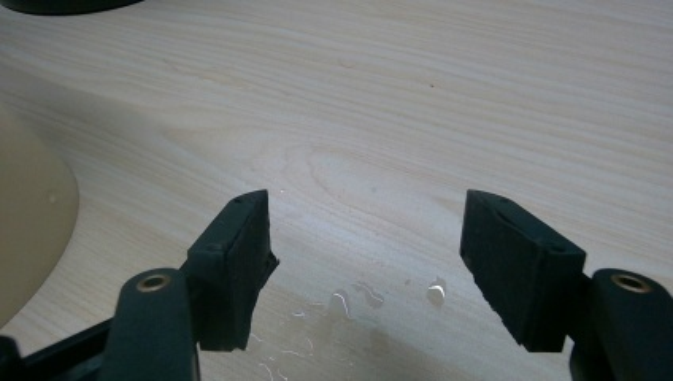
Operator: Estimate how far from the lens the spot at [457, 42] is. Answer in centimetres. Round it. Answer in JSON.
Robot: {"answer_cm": 25}
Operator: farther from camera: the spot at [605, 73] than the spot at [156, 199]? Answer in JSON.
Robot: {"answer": true}
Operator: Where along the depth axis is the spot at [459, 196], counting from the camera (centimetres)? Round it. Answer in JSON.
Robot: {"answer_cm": 17}
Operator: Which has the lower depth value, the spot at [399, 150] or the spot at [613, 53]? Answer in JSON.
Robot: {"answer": "spot at [399, 150]"}
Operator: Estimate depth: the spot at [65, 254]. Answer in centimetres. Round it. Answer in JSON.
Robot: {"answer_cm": 15}
